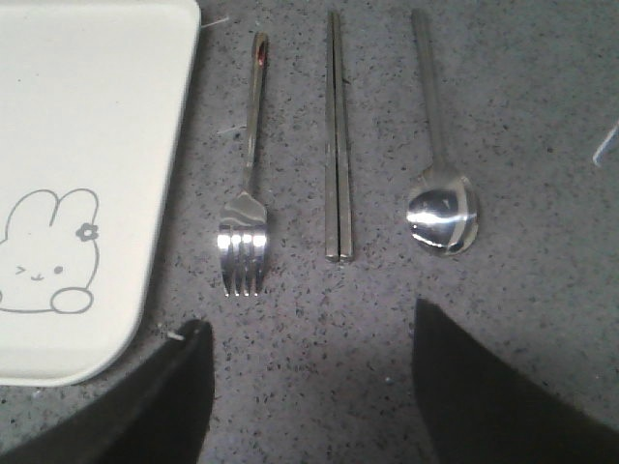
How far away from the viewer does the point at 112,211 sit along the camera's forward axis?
258mm

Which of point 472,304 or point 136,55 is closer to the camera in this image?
point 472,304

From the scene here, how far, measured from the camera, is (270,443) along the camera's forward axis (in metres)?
0.202

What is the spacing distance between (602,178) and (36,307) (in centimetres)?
29.9

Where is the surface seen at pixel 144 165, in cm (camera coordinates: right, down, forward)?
(-9.2, -3.1, 27.2)

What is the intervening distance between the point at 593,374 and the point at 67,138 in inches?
11.81

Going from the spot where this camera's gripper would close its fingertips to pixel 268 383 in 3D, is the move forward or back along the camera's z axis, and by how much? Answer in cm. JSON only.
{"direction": "forward", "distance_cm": 9.7}

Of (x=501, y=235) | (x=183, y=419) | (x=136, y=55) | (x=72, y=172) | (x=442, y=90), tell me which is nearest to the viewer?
(x=183, y=419)

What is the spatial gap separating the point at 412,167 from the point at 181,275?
0.138m

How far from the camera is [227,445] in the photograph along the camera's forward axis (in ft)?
0.663

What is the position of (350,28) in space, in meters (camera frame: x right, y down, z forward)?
(0.030, -0.130, 0.324)

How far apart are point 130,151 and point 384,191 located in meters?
0.148

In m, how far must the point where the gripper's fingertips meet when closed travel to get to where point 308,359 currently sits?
0.106

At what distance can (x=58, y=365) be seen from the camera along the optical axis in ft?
0.718

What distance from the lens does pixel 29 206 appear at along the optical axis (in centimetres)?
26.2

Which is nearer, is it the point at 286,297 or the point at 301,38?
the point at 286,297

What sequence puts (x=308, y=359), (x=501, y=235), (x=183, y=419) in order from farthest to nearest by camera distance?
(x=501, y=235) → (x=308, y=359) → (x=183, y=419)

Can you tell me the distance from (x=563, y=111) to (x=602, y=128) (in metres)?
0.023

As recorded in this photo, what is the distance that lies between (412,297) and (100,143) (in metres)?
0.198

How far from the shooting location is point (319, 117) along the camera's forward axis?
28.7 centimetres

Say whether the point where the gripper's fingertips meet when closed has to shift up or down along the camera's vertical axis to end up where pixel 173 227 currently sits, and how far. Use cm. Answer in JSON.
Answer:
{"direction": "up", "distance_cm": 2.8}

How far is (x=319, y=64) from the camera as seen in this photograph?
309 mm

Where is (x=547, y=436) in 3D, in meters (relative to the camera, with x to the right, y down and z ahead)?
(0.033, 0.029, 0.065)

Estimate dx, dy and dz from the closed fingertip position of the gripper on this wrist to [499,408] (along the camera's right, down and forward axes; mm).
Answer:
(27, -3, -43)

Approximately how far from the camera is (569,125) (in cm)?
27.6

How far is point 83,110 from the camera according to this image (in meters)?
0.294

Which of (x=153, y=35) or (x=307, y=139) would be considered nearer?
(x=307, y=139)
